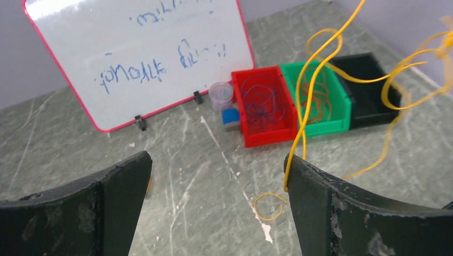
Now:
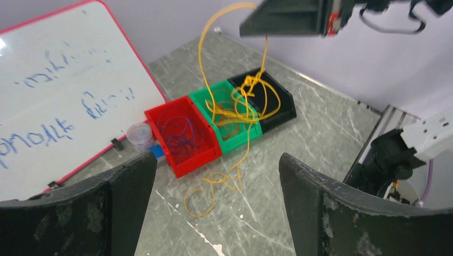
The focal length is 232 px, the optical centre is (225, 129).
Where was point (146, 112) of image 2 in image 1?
[233, 73]
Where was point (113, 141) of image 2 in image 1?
[195, 93]
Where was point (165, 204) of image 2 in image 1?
[227, 168]
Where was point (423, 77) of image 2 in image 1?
out of view
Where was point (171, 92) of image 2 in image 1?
[261, 57]
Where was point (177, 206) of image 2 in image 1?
[237, 174]
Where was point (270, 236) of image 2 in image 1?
hidden
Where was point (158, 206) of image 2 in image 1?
[221, 167]
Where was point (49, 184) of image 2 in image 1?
[135, 117]
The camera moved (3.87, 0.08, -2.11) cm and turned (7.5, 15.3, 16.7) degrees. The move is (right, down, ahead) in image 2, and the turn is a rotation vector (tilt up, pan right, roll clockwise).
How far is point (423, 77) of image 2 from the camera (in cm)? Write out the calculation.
In image 1: out of view, so can't triangulate
Estimated depth: about 61.9 cm
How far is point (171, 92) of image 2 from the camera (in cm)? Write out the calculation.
In image 1: (261, 57)
Lens distortion: small
Without the rotation = (261, 57) rotated by (-7.5, -15.3, -16.7) degrees = (182, 90)
Shift in x = 182 - 171 = 11 px
Pixels from centre = 182 - 225 = -43 px
Depth = (focal length * move right - pixels from centre * move ahead) / shift = (232 * 3.87 - (-43) * (-2.11)) / 11 = (897.84 - 90.73) / 11 = 807.11 / 11 = 73.4 cm
